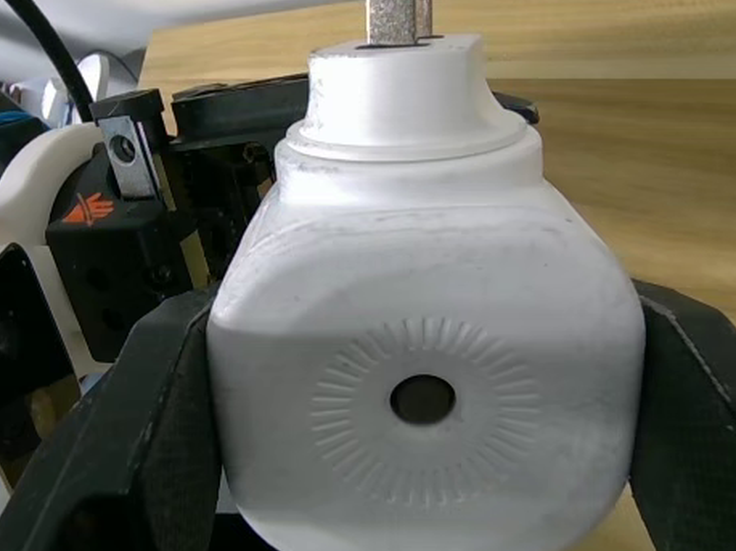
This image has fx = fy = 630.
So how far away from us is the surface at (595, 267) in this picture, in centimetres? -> 8 centimetres
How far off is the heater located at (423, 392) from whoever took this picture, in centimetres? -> 8 centimetres
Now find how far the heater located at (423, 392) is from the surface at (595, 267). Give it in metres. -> 0.03 metres
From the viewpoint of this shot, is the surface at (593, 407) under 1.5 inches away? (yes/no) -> No
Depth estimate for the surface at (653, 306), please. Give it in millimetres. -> 84 millimetres
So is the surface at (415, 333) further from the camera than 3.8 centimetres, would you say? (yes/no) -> Yes
